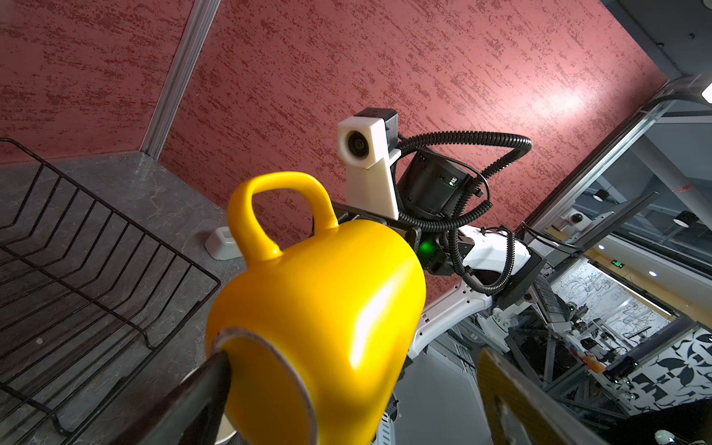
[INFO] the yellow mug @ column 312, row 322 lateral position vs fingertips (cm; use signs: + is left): +1.3
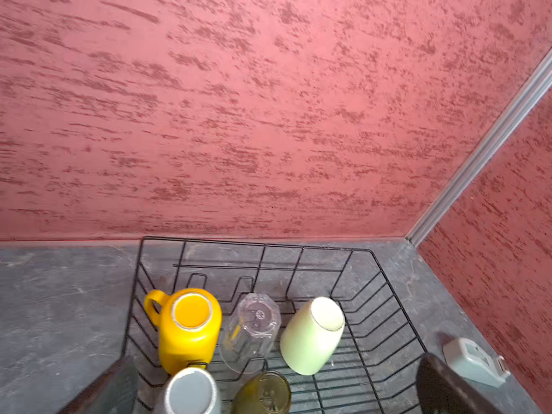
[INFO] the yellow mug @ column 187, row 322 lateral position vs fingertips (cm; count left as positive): +11.1
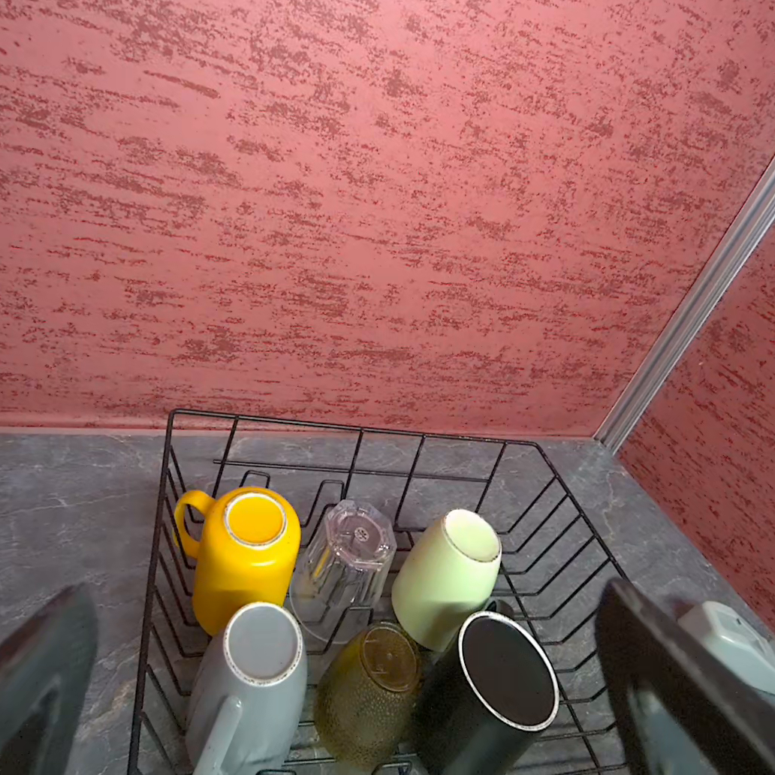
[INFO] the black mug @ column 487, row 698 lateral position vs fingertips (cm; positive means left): -10.0
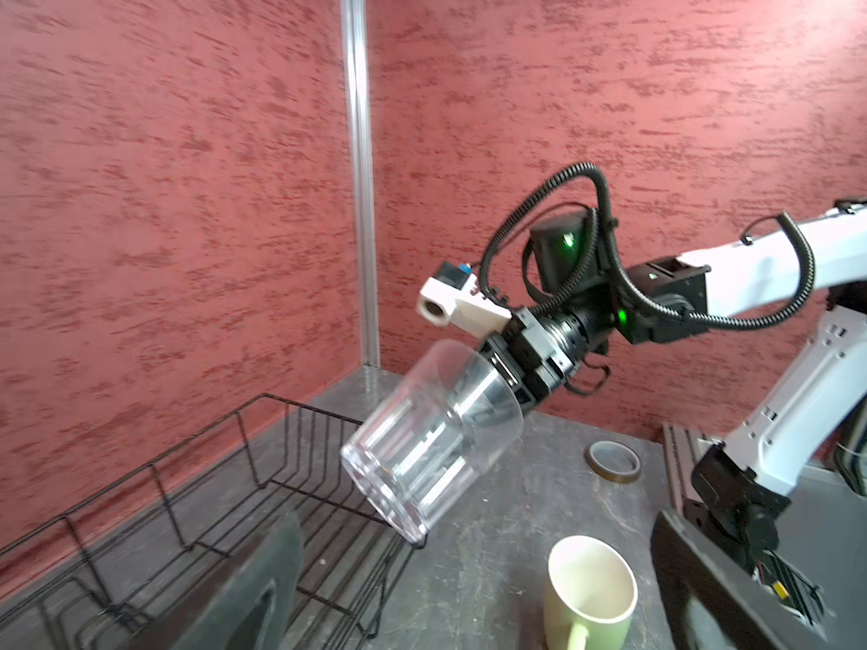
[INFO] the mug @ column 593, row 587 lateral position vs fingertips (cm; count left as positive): -12.3
